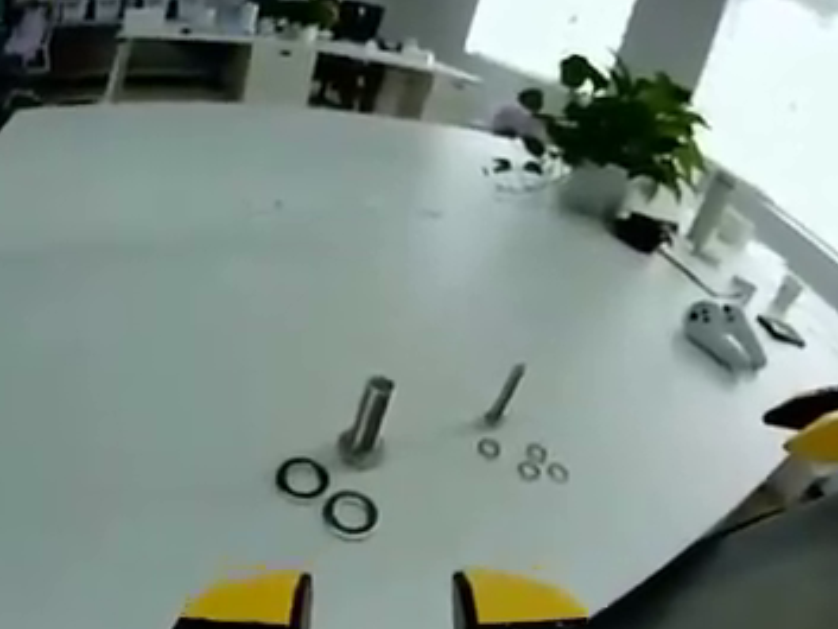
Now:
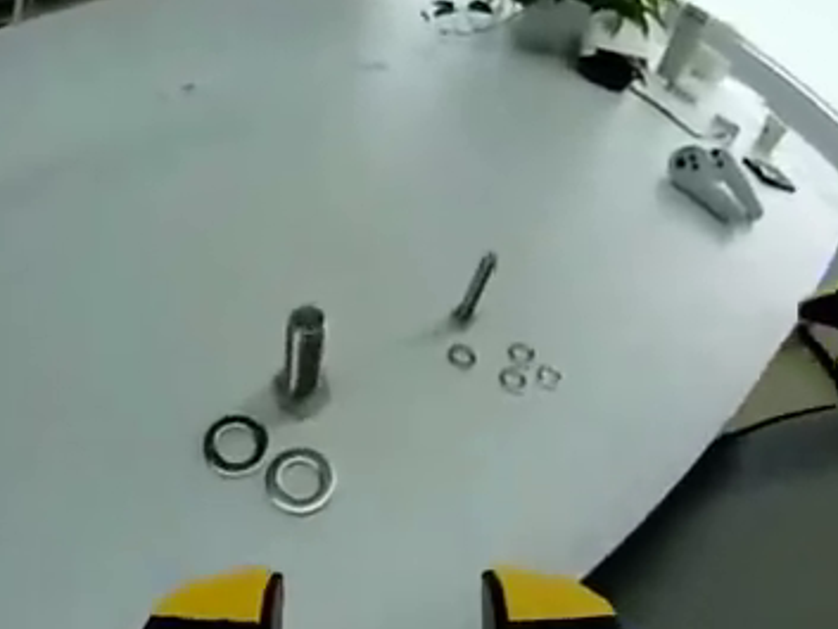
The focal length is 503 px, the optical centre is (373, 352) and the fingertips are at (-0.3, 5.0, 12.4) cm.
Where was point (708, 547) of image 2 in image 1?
[688, 619]
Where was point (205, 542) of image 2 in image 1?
[265, 548]
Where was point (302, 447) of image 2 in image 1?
[356, 491]
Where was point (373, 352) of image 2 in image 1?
[417, 434]
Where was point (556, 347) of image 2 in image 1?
[567, 451]
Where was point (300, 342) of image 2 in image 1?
[373, 401]
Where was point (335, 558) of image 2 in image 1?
[372, 578]
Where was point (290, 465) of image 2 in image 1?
[345, 503]
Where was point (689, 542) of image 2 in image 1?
[671, 619]
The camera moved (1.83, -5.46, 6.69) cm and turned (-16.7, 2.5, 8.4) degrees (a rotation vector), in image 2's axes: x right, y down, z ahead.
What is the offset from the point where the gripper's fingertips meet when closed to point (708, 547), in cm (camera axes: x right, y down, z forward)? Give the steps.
Match in image 1: (688, 619)
Lens distortion: too large to triangulate
Depth ≈ 25.4 cm
Right of the camera ≈ 21.6 cm
Down from the camera ≈ 12.6 cm
Offset = (right, down, depth) − fingertips = (21.6, 12.6, 25.4) − (-0.3, 5.0, 12.4) = (21.9, 7.6, 13.0) cm
If I closed now, would that point be between the fingertips? no
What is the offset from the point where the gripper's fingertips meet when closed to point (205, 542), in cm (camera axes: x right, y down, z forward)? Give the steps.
Match in image 1: (265, 548)
Lens distortion: significant, but it mostly cancels in the depth
Without the rotation = (265, 548) rotated by (16.7, -2.5, -8.4) degrees = (268, 408)
Parallax in y = 408 − 542 = -134 px
Pixels from centre = 408 − 352 = 56 px
Depth = (focal length × move down − pixels from centre × move ahead) / parallax = (503 × (-5.46) − 56 × 6.69) / (-134) = (-2746.38 − 374.64) / (-134) = -3121.02 / (-134) = 23.3 cm
Right of the camera ≈ -8.6 cm
Down from the camera ≈ 9.7 cm
Offset = (right, down, depth) − fingertips = (-8.6, 9.7, 23.3) − (-0.3, 5.0, 12.4) = (-8.3, 4.7, 10.9) cm
If I closed now, would that point be between the fingertips? no
